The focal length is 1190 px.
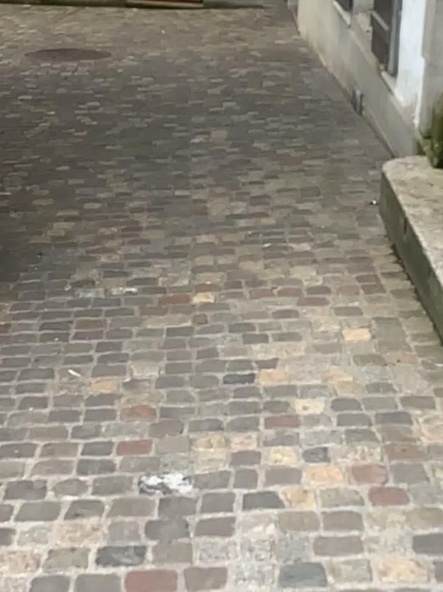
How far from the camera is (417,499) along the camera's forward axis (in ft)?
8.95

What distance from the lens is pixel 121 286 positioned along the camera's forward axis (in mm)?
4221

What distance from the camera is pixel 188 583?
246 centimetres

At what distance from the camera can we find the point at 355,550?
2.54 m

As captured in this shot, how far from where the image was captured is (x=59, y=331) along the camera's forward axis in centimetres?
383

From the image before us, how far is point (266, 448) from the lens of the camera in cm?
300

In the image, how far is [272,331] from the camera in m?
3.76
